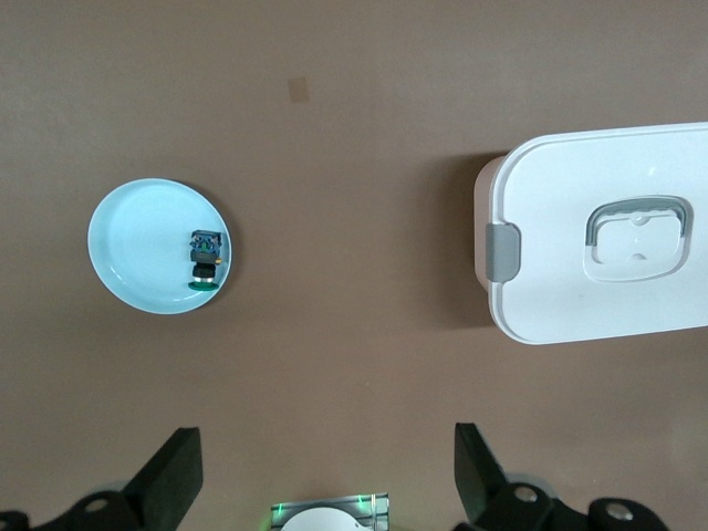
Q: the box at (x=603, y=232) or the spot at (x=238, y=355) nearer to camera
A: The box at (x=603, y=232).
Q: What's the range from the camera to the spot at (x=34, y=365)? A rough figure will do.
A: Roughly 61 cm.
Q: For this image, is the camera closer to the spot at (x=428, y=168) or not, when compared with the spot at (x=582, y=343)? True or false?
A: True.
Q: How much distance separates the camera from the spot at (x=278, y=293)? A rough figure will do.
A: Roughly 62 cm.
